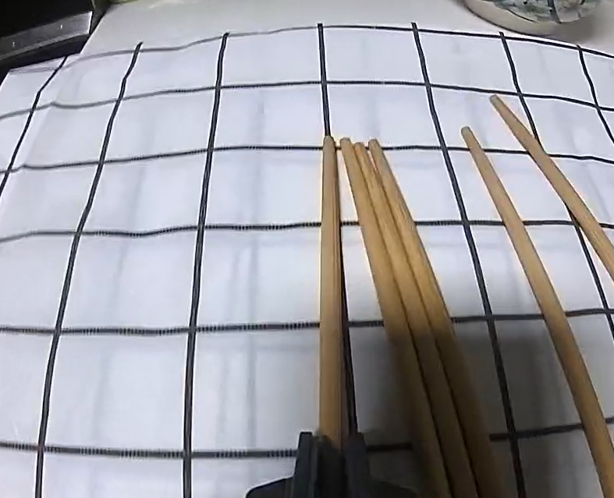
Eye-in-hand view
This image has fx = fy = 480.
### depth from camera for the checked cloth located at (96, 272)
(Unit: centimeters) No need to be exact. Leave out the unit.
15

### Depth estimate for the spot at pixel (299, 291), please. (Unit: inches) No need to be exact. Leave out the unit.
6

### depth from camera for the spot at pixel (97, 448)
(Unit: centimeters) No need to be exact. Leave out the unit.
12

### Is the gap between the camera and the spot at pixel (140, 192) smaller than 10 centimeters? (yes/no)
No

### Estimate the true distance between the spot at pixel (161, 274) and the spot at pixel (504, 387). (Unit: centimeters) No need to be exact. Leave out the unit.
12

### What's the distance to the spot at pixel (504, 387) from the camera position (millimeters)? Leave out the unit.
131

